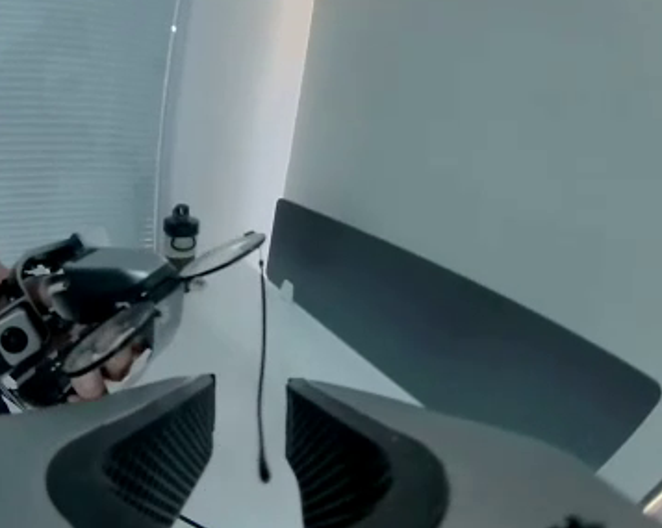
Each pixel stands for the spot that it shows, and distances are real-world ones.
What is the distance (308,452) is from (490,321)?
0.414m

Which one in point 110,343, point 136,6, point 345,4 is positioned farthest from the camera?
point 345,4

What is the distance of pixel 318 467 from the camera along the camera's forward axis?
0.292ft

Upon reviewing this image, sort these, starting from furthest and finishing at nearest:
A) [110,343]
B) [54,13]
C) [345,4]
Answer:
[345,4]
[54,13]
[110,343]

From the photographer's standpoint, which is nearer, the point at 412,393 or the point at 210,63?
the point at 412,393

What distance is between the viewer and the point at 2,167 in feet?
1.148

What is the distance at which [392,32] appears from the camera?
1.985 ft

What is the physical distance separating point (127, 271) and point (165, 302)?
28 mm

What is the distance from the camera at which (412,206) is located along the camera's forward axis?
672 millimetres

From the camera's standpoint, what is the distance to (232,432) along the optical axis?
0.358 metres

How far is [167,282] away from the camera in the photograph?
135 millimetres

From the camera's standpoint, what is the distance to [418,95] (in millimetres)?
608

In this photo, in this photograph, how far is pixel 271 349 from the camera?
1.792 ft

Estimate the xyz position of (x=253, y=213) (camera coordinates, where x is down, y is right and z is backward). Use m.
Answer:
(-0.174, -0.266, -0.929)

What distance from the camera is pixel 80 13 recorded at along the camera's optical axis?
33.6cm

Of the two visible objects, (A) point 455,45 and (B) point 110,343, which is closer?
(B) point 110,343

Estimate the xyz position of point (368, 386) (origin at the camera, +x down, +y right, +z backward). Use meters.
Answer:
(0.234, 0.078, -0.535)

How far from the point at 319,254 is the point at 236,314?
0.776ft

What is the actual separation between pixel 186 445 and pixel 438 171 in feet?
2.193

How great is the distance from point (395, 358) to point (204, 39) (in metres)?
0.934

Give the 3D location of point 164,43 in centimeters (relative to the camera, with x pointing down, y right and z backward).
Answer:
(-59.4, -40.9, -51.6)

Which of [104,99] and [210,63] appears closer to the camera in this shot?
[104,99]

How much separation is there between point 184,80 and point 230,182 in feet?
1.129
